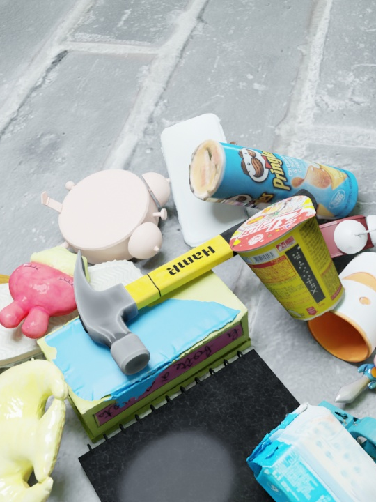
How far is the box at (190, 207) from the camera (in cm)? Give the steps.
Edges: (184, 120), (217, 235)
True size ≈ 16.7 cm
Size in the image = √((217 - 184)² + (235 - 120)²) = 120 px
Focal length ≈ 640 px
Depth = focal length · true size / size in the image = 640 · 16.7 / 120 = 89.1 cm
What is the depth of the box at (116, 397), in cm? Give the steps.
Edges: (70, 402), (240, 301)
True size ≈ 23.1 cm
Size in the image = √((240 - 70)² + (402 - 301)²) = 198 px
Depth = focal length · true size / size in the image = 640 · 23.1 / 198 = 74.7 cm
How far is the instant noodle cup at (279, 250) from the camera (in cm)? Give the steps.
Edges: (265, 208), (311, 319)
True size ≈ 13.3 cm
Size in the image = √((311 - 265)² + (319 - 208)²) = 120 px
Depth = focal length · true size / size in the image = 640 · 13.3 / 120 = 70.9 cm
